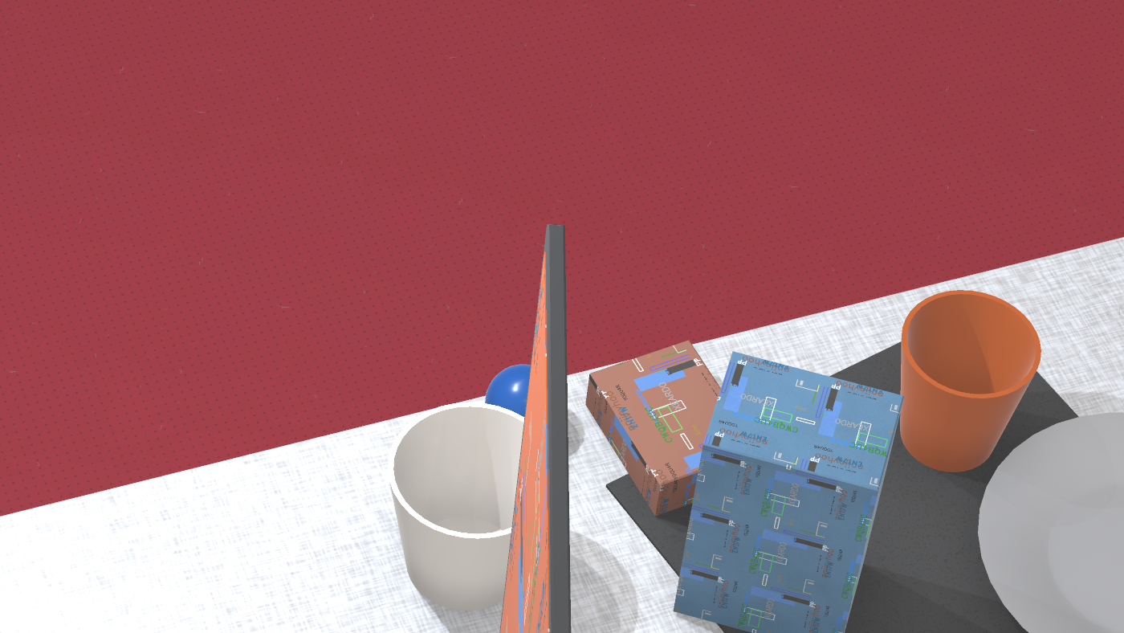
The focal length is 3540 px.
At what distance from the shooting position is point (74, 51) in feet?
10.583

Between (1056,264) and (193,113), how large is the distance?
126.5 centimetres

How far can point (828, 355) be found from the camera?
203.8 cm

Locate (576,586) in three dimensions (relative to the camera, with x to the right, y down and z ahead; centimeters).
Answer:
(0.8, 14.6, 191.9)

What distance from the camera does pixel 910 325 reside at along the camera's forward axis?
1.952 m

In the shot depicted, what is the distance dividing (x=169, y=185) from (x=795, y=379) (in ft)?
4.558

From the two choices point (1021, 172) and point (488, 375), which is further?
point (1021, 172)

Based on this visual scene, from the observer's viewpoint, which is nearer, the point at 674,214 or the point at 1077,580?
the point at 1077,580

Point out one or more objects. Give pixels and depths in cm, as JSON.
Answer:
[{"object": "cup", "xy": [963, 376], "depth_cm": 200.6}]

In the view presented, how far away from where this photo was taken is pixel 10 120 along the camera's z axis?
10.382ft

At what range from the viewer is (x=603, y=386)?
6.461 ft

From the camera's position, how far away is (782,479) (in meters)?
1.802

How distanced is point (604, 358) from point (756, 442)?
1242 millimetres

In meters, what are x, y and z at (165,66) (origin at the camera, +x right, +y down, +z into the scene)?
(-0.360, -0.228, 3.223)

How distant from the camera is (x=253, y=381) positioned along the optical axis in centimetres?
299.4

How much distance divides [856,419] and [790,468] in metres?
0.048

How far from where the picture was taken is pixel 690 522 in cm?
184.8
